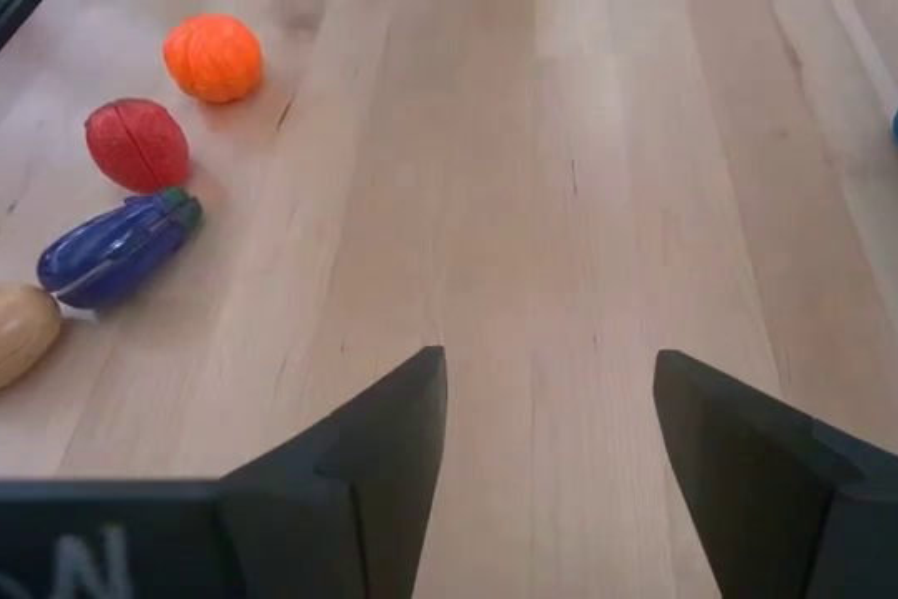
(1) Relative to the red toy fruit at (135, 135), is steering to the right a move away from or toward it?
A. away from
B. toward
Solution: A
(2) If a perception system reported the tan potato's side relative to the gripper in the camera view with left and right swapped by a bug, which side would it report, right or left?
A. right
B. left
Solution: A
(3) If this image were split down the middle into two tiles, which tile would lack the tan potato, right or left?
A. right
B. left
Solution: A
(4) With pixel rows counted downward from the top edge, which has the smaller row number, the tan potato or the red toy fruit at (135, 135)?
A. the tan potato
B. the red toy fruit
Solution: B
